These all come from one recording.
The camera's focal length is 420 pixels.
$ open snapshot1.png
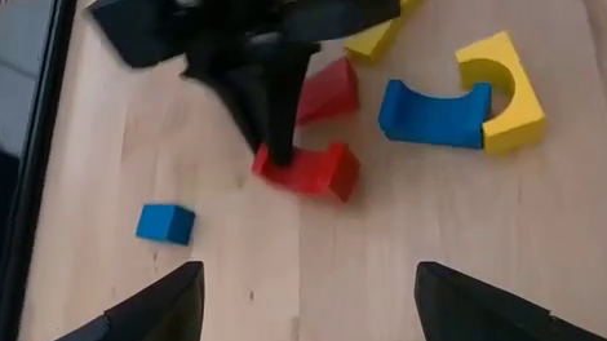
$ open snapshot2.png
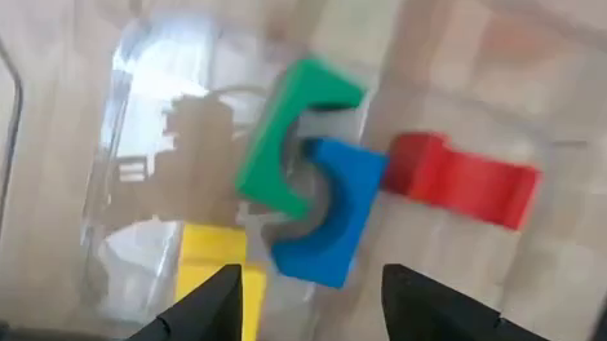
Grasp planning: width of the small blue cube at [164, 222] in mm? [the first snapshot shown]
30 millimetres
